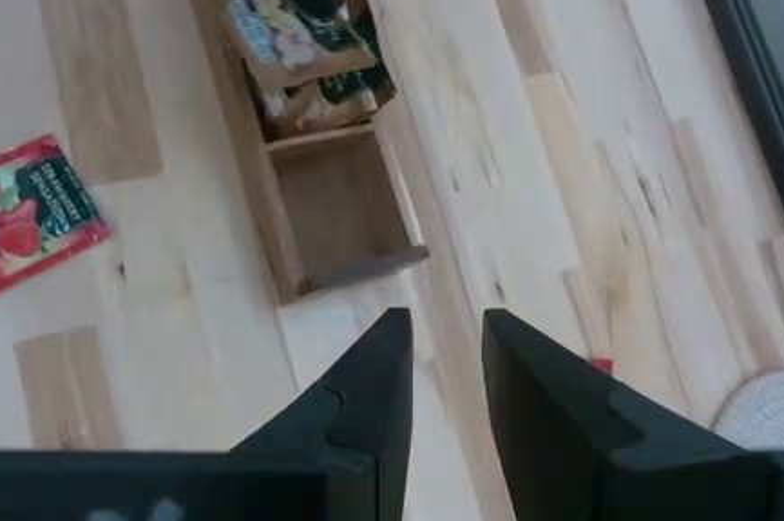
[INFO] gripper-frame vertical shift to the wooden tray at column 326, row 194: down by 5.2cm
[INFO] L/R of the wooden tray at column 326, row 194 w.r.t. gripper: left
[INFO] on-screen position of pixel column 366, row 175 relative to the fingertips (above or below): above
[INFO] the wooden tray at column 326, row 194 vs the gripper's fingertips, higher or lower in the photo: higher
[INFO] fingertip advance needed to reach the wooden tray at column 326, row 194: 25.1cm
